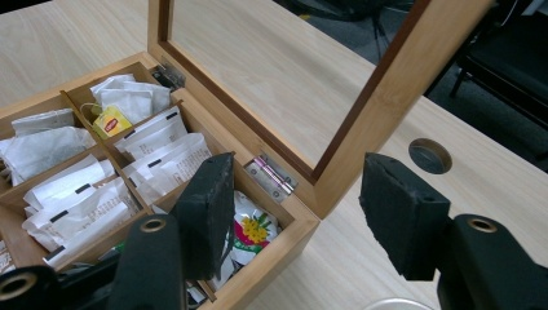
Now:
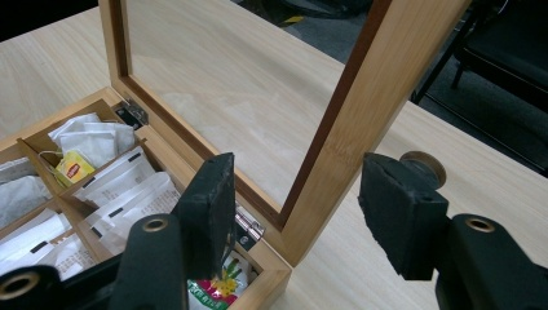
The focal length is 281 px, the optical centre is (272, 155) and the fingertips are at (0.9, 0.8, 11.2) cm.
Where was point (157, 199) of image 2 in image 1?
[190, 156]
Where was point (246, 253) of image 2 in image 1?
[277, 207]
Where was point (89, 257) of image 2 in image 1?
[127, 203]
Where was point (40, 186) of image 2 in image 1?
[80, 137]
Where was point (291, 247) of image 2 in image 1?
[322, 199]
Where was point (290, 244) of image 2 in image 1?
[321, 197]
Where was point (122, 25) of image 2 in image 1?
out of view
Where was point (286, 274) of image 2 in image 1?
[315, 224]
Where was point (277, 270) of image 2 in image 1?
[307, 220]
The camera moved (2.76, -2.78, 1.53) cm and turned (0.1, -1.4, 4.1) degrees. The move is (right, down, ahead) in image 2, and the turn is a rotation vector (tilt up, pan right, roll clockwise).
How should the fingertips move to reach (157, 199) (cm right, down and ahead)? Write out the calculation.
Same point in image 1: (190, 156)
Lens distortion: small
Without the rotation = (190, 156) rotated by (-0.1, 1.4, -4.1) degrees = (198, 162)
Disparity in x = 198 − 157 = 41 px
Pixels from centre = 198 − 272 = -74 px
Depth = (focal length × move right − pixels from centre × move ahead) ÷ disparity = (281 × 2.76 − (-74) × 1.53) ÷ 41 = (775.56 − (-113.22)) ÷ 41 = 888.78 ÷ 41 = 21.7 cm
Right of the camera = (x − centre x) × depth ÷ focal length = (157 − 272) × 21.7 ÷ 281 = -8.9 cm
Down from the camera = (y − centre y) × depth ÷ focal length = (199 − 155) × 21.7 ÷ 281 = 3.4 cm
From the fingertips = (right, down, depth) − fingertips = (-8.9, 3.4, 21.7) − (0.9, 0.8, 11.2) = (-9.8, 2.6, 10.5) cm
Between the fingers? no
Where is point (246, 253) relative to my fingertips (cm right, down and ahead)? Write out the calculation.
Same point in image 1: (277, 207)
Lens distortion: small
Without the rotation = (277, 207) rotated by (-0.1, 1.4, -4.1) degrees = (288, 207)
Disparity in y = 207 − 253 = -46 px
Pixels from centre = 207 − 155 = 52 px
Depth = (focal length × move down − pixels from centre × move ahead) ÷ disparity = (281 × (-2.78) − 52 × 1.53) ÷ (-46) = (-781.18 − 79.56) ÷ (-46) = -860.74 ÷ (-46) = 18.7 cm
Right of the camera = (x − centre x) × depth ÷ focal length = (246 − 272) × 18.7 ÷ 281 = -1.7 cm
Down from the camera = (y − centre y) × depth ÷ focal length = (253 − 155) × 18.7 ÷ 281 = 6.5 cm
From the fingertips = (right, down, depth) − fingertips = (-1.7, 6.5, 18.7) − (0.9, 0.8, 11.2) = (-2.6, 5.7, 7.5) cm
Between the fingers? no
